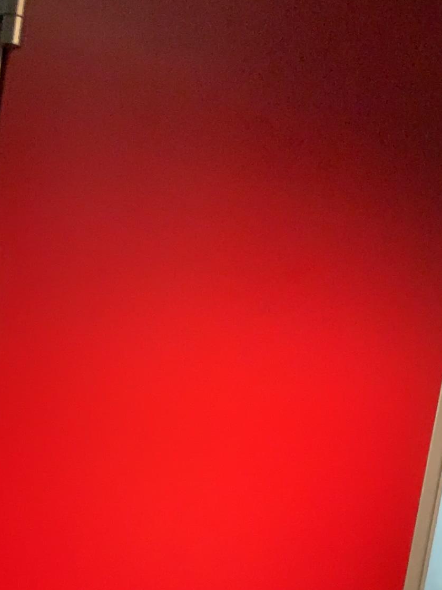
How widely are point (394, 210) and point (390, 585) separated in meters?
0.63

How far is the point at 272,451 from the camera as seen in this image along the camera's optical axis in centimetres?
116

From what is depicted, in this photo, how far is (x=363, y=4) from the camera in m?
1.17

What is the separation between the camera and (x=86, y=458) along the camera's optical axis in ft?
3.01

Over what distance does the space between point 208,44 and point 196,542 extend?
608 mm

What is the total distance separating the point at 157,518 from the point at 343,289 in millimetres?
439

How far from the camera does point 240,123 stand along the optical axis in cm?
103

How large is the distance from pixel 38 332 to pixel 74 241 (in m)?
0.10

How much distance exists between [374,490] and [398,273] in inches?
13.9

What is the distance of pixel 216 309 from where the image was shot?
3.42 feet

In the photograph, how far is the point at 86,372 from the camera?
90 cm

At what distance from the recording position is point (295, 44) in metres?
1.08

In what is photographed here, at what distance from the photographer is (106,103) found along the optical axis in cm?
88

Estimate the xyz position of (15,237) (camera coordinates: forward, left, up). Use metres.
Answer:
(0.82, 0.20, 0.06)

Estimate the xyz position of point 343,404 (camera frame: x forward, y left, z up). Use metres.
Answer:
(1.27, -0.18, -0.16)

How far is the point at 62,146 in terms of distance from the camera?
845mm

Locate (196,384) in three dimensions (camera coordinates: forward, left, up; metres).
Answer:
(1.03, 0.03, -0.11)
